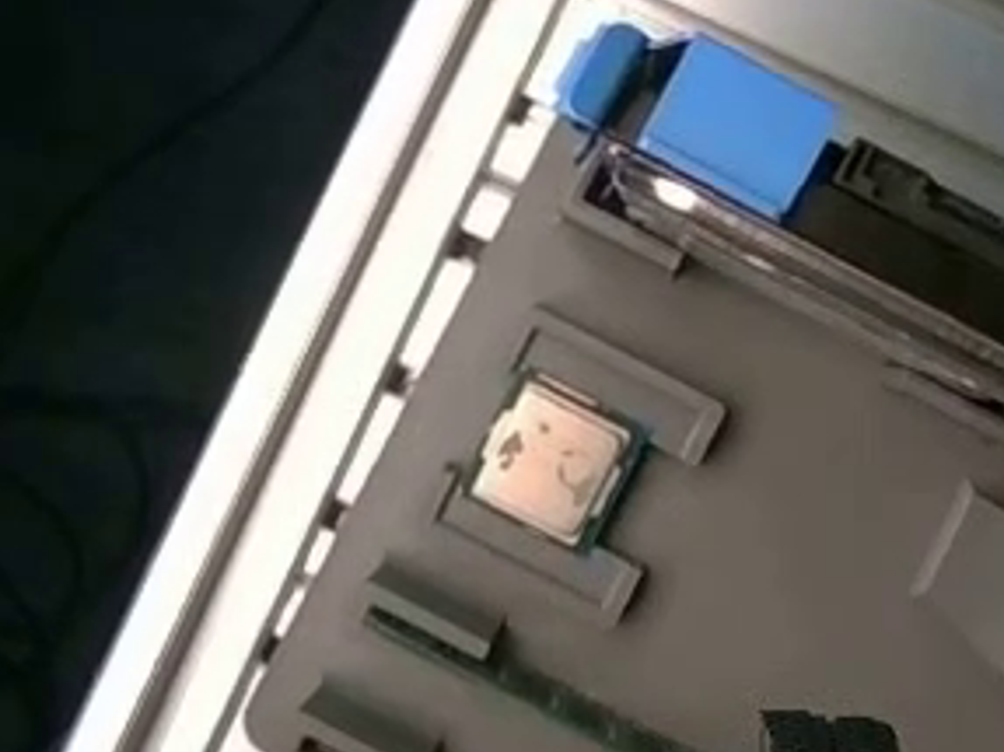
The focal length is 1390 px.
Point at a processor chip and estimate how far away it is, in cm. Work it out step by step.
Position in the image: (554, 452)
Endpoints: (490, 427), (615, 496)
Apparent span = √((615 − 490)² + (496 − 427)²) = 143 px
Physical span ≈ 3.6 cm
Depth = focal length × physical span ÷ apparent span = 1390 × 3.6 ÷ 143 = 35.0 cm
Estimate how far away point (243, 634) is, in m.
0.368
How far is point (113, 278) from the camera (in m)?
1.165
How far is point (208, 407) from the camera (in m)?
1.164
